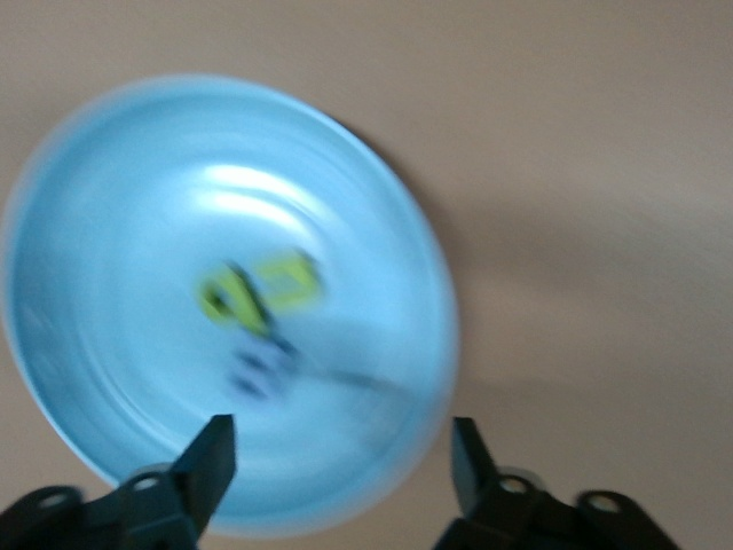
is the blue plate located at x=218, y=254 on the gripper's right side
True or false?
false
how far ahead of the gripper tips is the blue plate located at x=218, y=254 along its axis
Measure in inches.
1.6 in
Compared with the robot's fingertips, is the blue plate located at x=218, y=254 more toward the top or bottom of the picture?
top
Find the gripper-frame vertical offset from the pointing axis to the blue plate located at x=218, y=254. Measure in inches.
2.8 in up
